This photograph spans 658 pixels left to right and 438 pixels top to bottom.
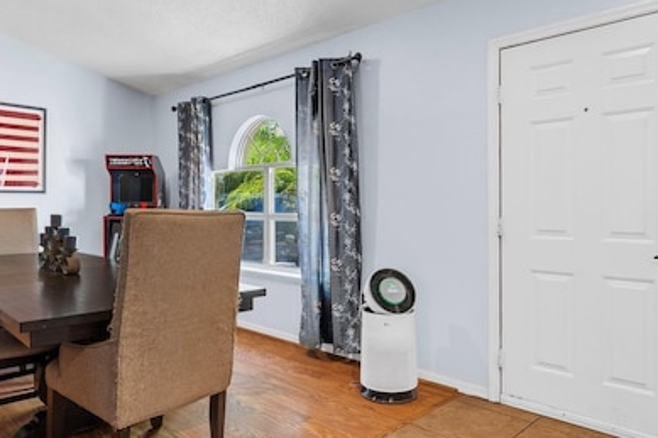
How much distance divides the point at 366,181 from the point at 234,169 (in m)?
1.70

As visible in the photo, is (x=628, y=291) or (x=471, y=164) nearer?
(x=628, y=291)

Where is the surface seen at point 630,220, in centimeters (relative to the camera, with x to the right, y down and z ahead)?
(145, 1, 247)

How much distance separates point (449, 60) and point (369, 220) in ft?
3.88

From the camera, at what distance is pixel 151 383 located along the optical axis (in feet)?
5.92

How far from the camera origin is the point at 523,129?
277cm

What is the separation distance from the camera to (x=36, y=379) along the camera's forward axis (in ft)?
8.19

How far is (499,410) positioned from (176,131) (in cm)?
416

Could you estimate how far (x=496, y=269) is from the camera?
114 inches

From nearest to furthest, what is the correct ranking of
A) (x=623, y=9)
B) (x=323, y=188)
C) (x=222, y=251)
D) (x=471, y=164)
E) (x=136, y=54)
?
(x=222, y=251) → (x=623, y=9) → (x=471, y=164) → (x=323, y=188) → (x=136, y=54)

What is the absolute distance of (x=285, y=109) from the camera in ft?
13.7

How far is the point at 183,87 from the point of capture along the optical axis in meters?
5.24

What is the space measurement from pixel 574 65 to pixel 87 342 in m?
2.69

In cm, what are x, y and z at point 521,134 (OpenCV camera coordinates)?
(106, -47, 278)

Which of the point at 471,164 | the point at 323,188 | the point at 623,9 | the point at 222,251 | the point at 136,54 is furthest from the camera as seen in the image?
the point at 136,54

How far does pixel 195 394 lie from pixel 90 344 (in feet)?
1.54

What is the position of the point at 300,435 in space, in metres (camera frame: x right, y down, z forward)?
(-0.15, 1.07, 2.45)

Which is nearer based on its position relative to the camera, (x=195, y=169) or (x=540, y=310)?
(x=540, y=310)

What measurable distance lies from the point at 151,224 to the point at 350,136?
2072mm

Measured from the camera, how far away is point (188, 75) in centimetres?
488

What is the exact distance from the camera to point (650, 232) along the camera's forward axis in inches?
94.9

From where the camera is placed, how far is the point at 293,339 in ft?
13.5

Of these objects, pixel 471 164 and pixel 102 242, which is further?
pixel 102 242
